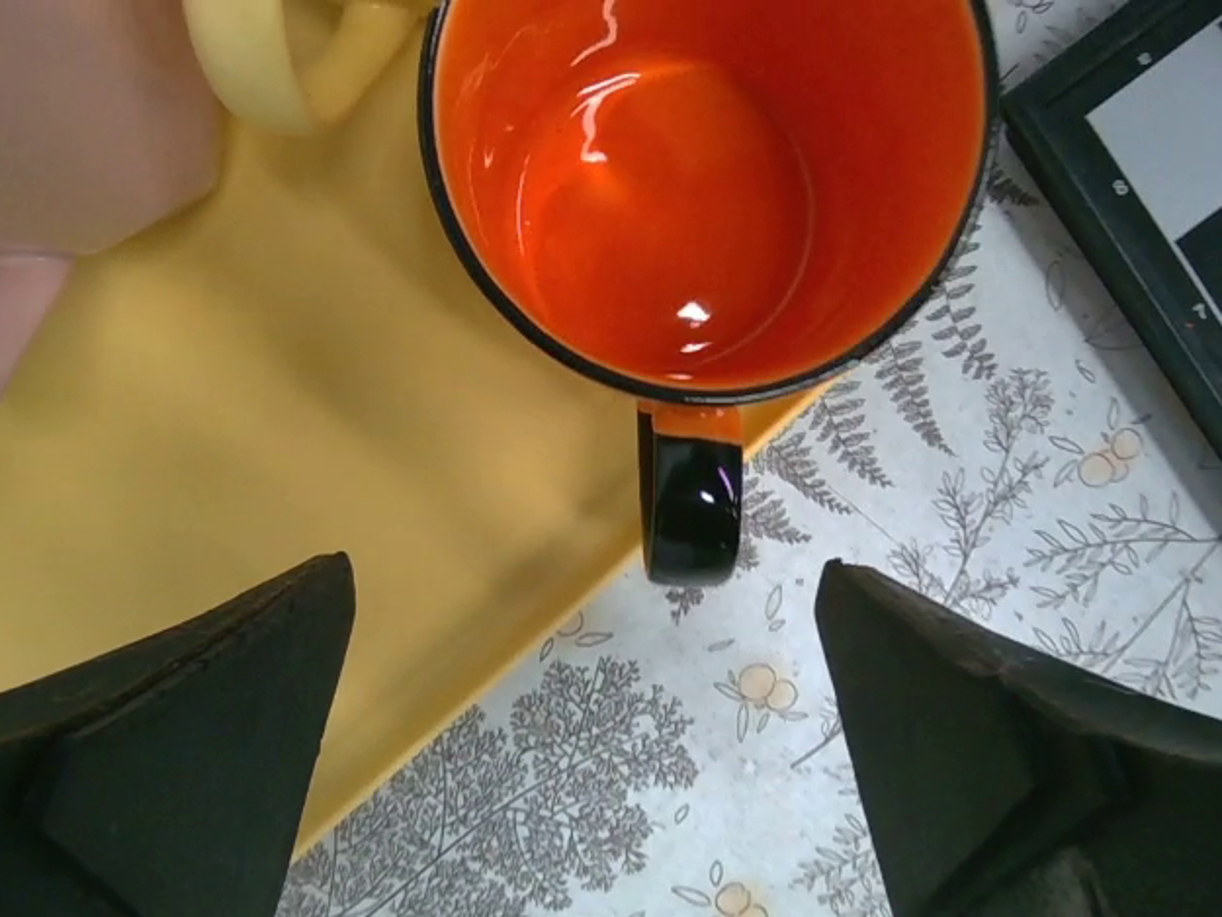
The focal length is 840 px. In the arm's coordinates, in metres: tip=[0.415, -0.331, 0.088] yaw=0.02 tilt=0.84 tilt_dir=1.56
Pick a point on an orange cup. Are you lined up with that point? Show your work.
Orange cup: at (704, 161)
Spot straight below the gripper: (579, 543)
Gap right in the image ≈ 0.030 m
Gap up in the image ≈ 0.093 m
Image right, in the arm's axes = (cos(yaw), sin(yaw)) = (cos(0.02), sin(0.02)) = (1.000, 0.020)
Image up, in the arm's axes = (-sin(yaw), cos(yaw)) = (-0.020, 1.000)
Move = gap right · image right + gap up · image up = 0.030 · (1.000, 0.020) + 0.093 · (-0.020, 1.000) = (0.028, 0.094) m
Goal = tip + move = (0.415, -0.331) + (0.028, 0.094) = (0.443, -0.237) m
Distance to move = √(0.028² + 0.094²) = 0.098 m
Lined up (within 0.02 m)? 0.098 ≥ 0.02, so no
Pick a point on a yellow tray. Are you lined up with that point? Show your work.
Yellow tray: at (284, 401)
Spot straight below the gripper: (579, 543)
Gap right in the image ≈ -0.074 m
Gap up in the image ≈ 0.035 m
Image right, in the arm's axes = (cos(yaw), sin(yaw)) = (cos(0.02), sin(0.02)) = (1.000, 0.020)
Image up, in the arm's axes = (-sin(yaw), cos(yaw)) = (-0.020, 1.000)
Move = gap right · image right + gap up · image up = -0.074 · (1.000, 0.020) + 0.035 · (-0.020, 1.000) = (-0.075, 0.034) m
Goal = tip + move = (0.415, -0.331) + (-0.075, 0.034) = (0.340, -0.297) m
Distance to move = √((-0.075)² + 0.034²) = 0.082 m
Lined up (within 0.02 m)? 0.082 ≥ 0.02, so no
